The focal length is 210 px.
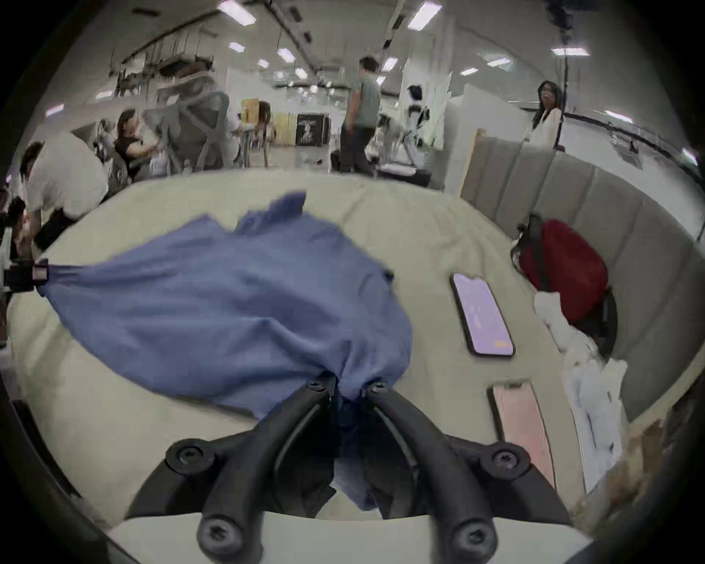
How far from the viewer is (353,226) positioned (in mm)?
422

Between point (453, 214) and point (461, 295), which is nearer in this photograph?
point (461, 295)

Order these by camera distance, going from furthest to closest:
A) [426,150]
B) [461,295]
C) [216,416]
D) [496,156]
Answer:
[426,150] → [496,156] → [461,295] → [216,416]

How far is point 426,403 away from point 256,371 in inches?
6.01

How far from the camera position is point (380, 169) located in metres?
2.473

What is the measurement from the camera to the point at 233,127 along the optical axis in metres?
0.798

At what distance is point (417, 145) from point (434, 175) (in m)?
0.699

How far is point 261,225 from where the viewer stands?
0.998 feet

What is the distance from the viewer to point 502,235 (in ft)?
1.843

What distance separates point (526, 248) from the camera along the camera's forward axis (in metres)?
0.376

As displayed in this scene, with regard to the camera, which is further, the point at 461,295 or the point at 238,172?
the point at 238,172

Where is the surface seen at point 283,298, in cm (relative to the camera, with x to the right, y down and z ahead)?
(-6.4, 1.5, 18.5)

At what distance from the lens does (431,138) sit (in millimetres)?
2552

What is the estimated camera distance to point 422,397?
0.567 feet

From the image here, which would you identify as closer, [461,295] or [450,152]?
[461,295]

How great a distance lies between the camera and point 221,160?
0.910 m

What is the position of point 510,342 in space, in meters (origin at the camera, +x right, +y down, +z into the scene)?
(0.216, 0.082, 0.226)

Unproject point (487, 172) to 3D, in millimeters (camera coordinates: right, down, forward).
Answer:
(545, -443, 655)

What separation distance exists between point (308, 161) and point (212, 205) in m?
4.059

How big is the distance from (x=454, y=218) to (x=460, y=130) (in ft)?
8.177

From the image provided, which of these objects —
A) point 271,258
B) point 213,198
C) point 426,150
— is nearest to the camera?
point 271,258

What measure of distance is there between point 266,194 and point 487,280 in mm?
595

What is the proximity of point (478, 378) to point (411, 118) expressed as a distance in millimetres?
2800
